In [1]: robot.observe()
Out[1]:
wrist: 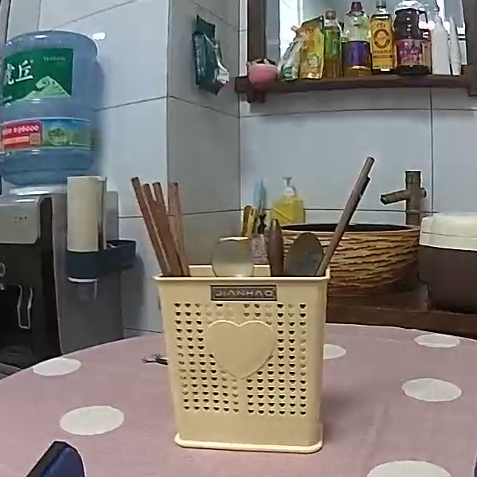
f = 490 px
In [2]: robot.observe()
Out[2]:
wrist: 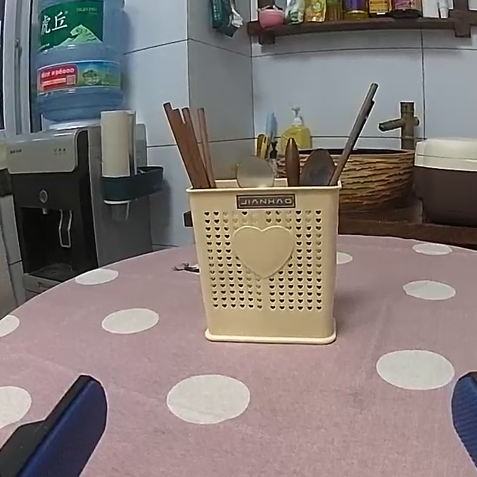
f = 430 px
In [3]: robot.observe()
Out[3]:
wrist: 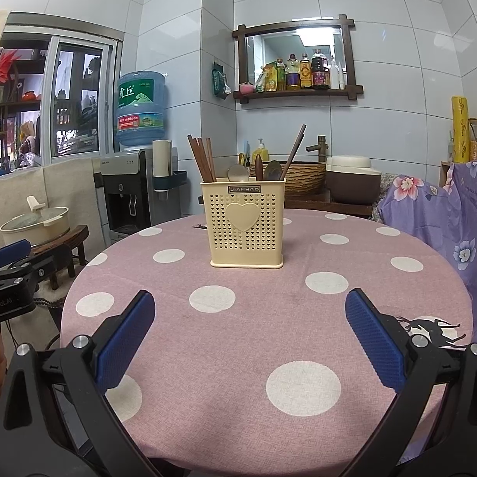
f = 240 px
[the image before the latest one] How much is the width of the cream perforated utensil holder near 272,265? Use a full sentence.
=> The cream perforated utensil holder near 272,265 has a width of 131 mm.
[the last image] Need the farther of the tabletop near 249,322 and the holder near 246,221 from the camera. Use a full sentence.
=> Between the holder near 246,221 and the tabletop near 249,322, the one that lies farther from the camera is the holder.
